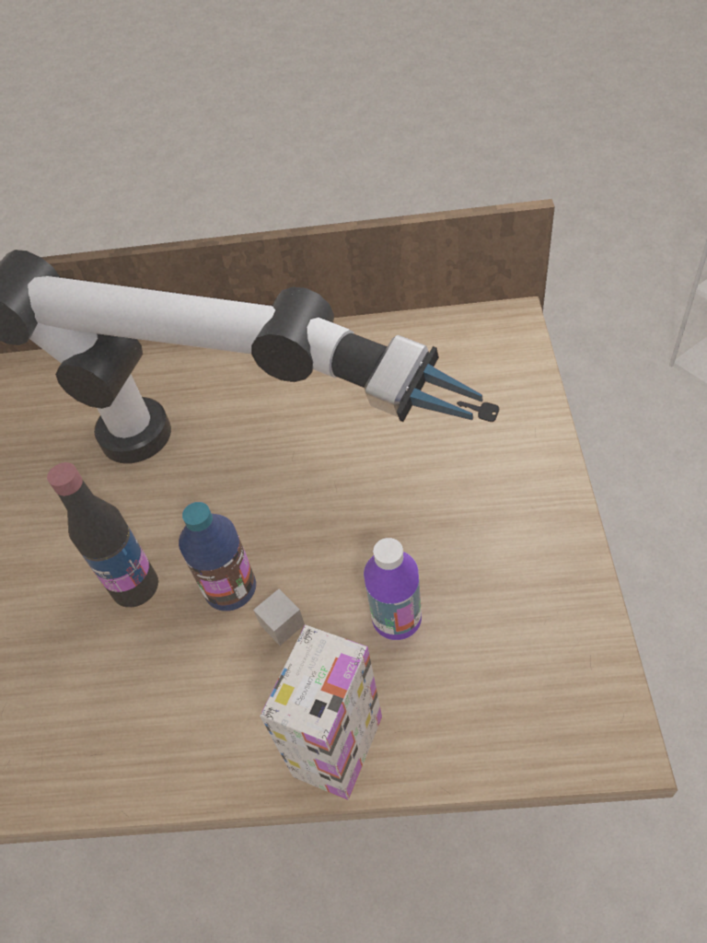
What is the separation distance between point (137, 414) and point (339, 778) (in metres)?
0.569

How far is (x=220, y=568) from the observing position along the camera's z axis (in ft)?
2.857

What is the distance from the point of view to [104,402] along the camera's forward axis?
1008 millimetres

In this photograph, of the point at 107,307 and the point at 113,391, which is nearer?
the point at 107,307

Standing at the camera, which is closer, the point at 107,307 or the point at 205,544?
the point at 205,544

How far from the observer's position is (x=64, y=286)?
0.934 metres

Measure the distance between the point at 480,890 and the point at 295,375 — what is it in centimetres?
93.9

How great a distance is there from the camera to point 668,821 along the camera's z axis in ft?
4.418

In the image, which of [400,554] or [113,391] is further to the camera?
[113,391]

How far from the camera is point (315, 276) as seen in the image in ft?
3.877

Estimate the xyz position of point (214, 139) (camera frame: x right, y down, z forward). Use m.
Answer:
(-0.516, -1.228, 2.901)

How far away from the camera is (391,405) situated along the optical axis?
88.2 cm

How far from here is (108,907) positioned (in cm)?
135.6

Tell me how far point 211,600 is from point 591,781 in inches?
18.11

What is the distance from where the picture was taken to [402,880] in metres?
1.334

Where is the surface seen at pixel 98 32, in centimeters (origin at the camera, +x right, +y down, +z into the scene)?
(-116.6, -200.9, 359.0)

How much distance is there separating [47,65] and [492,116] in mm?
2011
